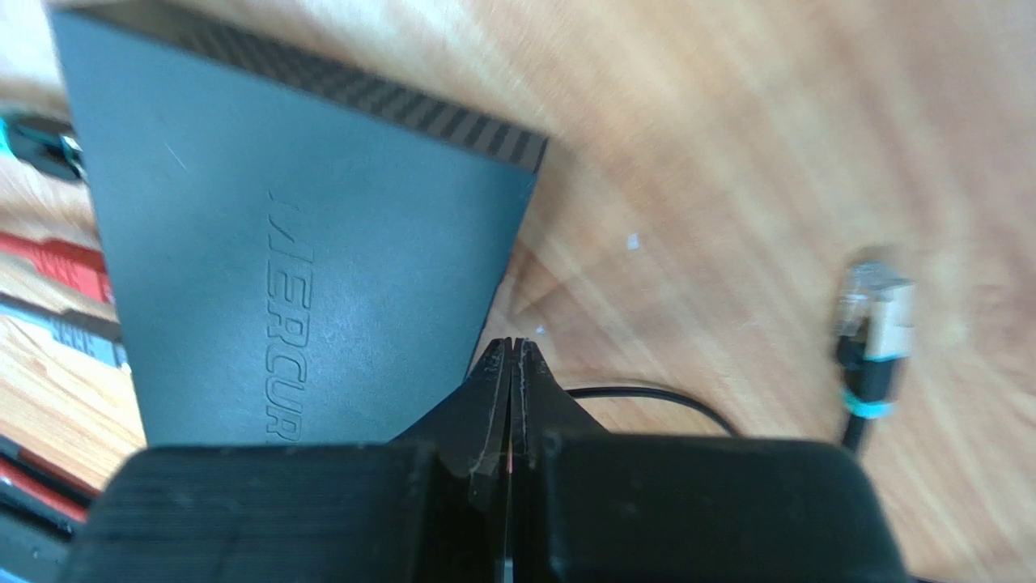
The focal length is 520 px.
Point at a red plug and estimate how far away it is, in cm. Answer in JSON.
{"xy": [66, 261], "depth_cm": 15.3}
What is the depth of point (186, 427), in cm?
17.1
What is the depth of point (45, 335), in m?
0.20
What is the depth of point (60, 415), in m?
0.23
